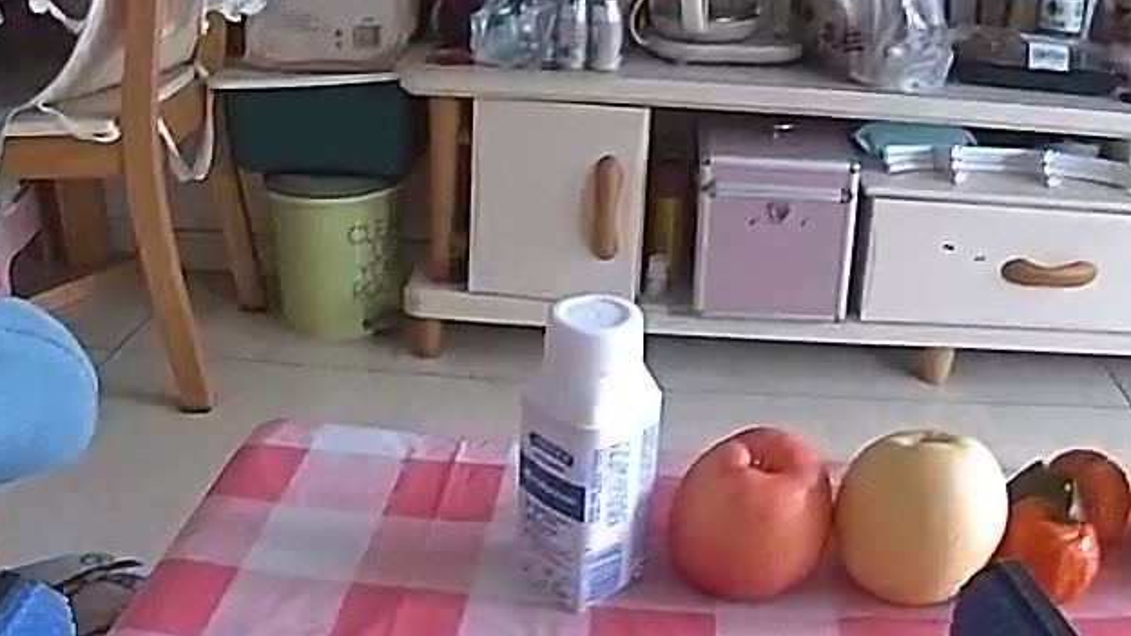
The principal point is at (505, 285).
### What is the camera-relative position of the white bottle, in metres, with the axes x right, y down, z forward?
0.028, 0.075, 0.455

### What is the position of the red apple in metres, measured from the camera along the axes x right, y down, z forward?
0.102, 0.107, 0.471

